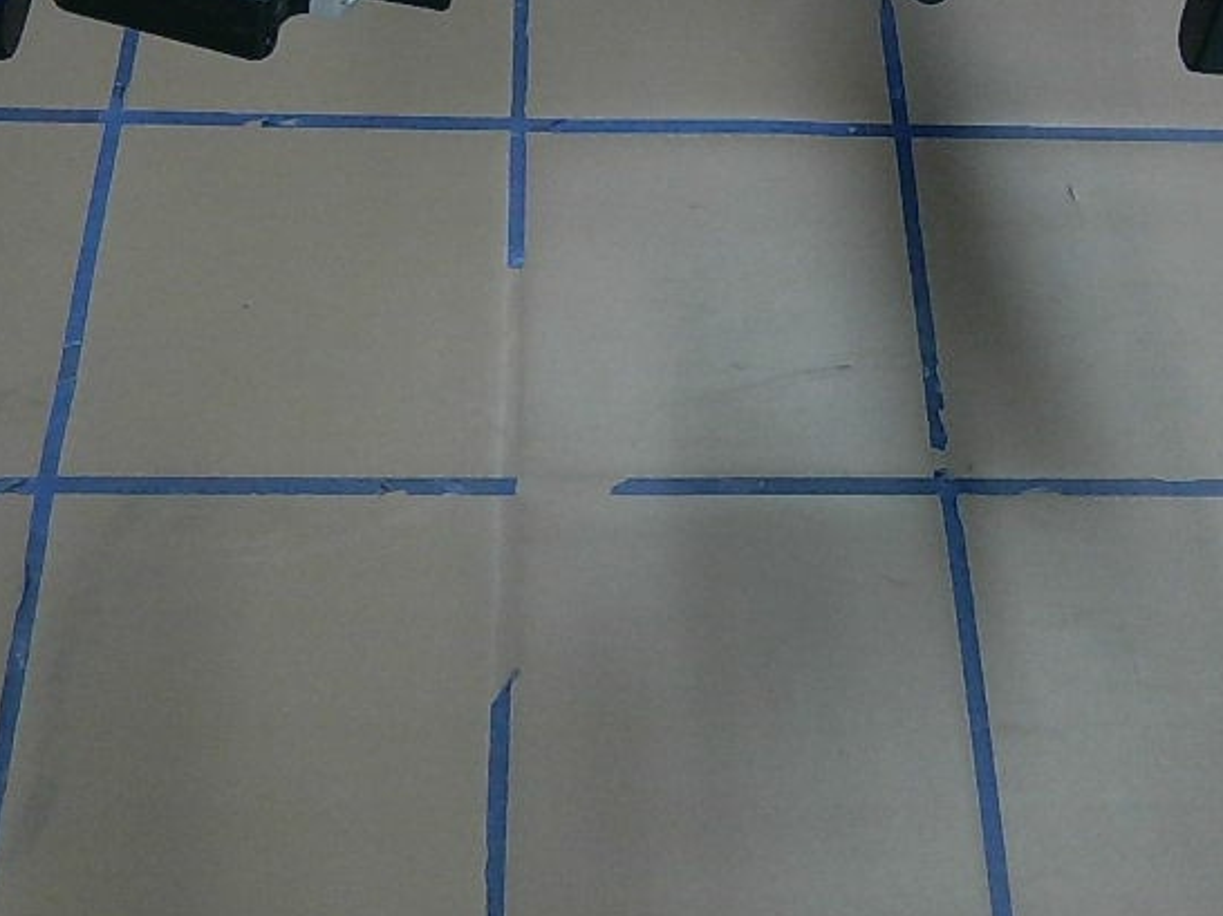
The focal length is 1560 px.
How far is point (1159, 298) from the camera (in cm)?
93.1
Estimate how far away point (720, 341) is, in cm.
90.2
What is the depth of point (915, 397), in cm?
89.0
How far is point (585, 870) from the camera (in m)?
0.754
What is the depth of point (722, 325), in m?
0.905
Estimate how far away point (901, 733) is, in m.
0.797
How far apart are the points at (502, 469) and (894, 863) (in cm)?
28.5
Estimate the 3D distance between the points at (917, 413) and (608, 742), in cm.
25.3
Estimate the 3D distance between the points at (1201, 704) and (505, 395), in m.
0.403
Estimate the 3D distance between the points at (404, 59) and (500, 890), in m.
0.500
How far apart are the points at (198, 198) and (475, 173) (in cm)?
16.6
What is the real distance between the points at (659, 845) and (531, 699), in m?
0.095
